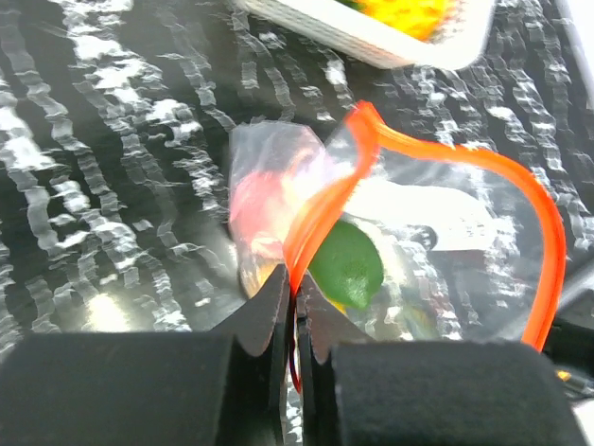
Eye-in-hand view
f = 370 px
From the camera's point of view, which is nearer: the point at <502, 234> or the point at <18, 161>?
point at <18, 161>
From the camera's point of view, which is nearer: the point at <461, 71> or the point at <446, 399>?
point at <446, 399>
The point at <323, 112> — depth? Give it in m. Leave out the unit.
0.414
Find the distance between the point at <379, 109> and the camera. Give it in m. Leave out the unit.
0.435
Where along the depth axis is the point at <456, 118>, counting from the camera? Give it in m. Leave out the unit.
0.467
